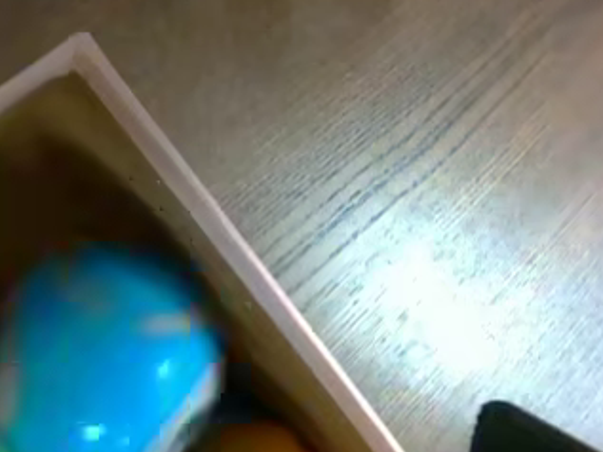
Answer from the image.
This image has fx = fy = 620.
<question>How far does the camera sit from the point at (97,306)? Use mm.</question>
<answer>158 millimetres</answer>
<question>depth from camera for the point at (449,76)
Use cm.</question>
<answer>29.9 centimetres</answer>
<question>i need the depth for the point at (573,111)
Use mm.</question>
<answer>341 millimetres</answer>
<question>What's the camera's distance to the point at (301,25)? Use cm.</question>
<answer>25.8 centimetres</answer>
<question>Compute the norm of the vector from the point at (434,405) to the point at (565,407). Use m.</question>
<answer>0.085 metres</answer>
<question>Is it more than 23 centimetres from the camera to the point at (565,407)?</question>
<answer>yes</answer>
